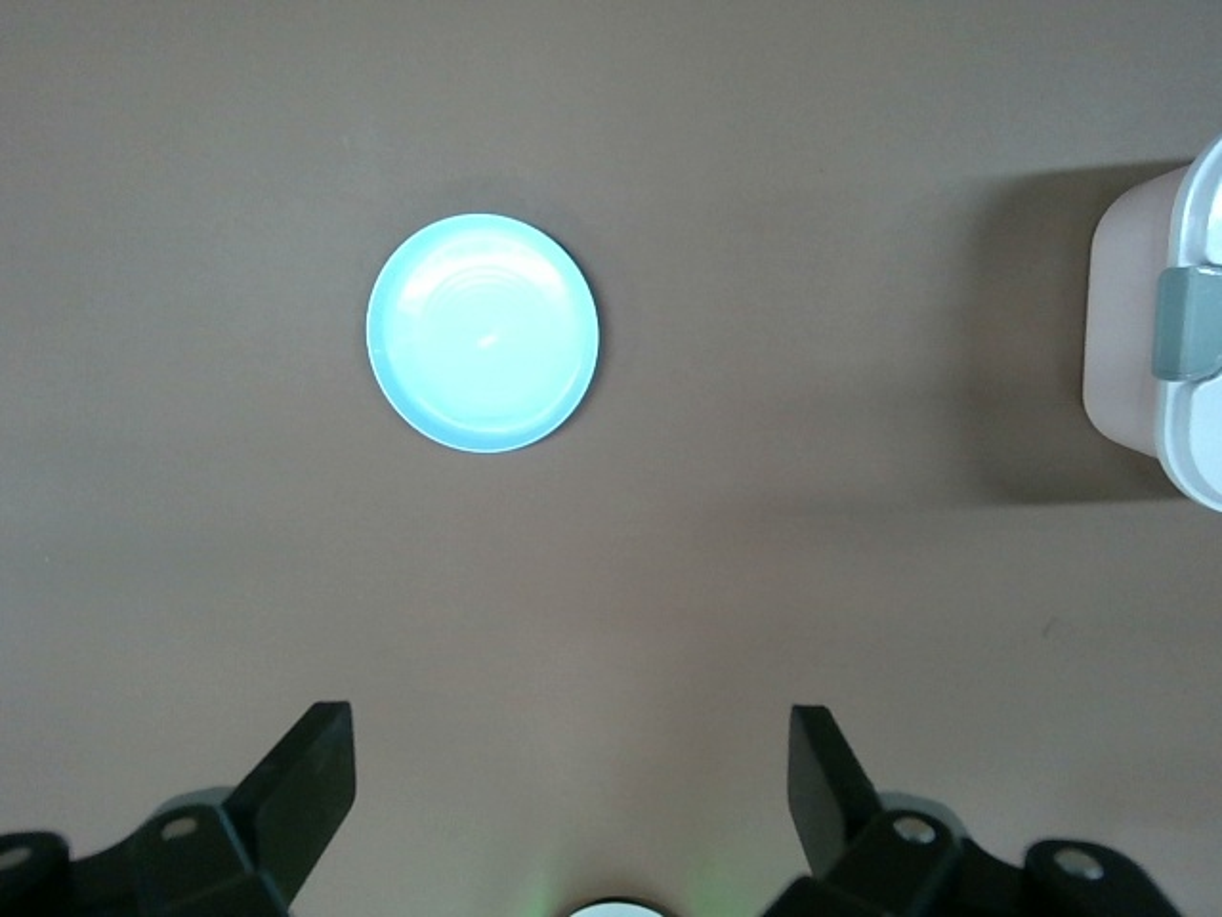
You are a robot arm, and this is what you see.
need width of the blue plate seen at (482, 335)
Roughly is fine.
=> I'd say 19 cm.
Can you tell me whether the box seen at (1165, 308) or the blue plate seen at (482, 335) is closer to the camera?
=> The box is the nearer one.
